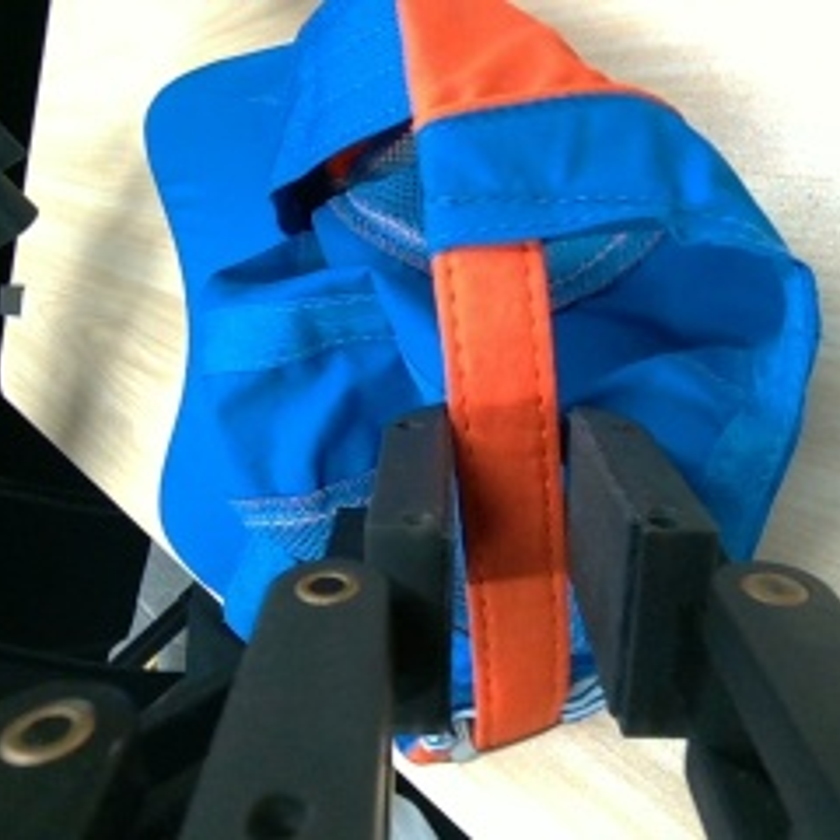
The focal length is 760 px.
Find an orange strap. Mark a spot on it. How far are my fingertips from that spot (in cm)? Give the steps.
Where the fingertips would meet: at (503, 463), depth ~ 11.2 cm
Orange strap: at (498, 351), depth ~ 10.8 cm
Forward = object depth - fingertip depth = 10.8 - 11.2 = -0.4 cm
Right of the fingertips ~ -0.1 cm
Down from the fingertips ~ -1.6 cm
Total distance = sqrt(forward**2 + right**2 + down**2) = sqrt((-0.4)**2 + (-0.1)**2 + (-1.6)**2) = 1.7 cm
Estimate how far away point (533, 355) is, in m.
0.108
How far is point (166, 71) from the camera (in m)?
0.355
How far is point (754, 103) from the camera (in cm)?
15.2
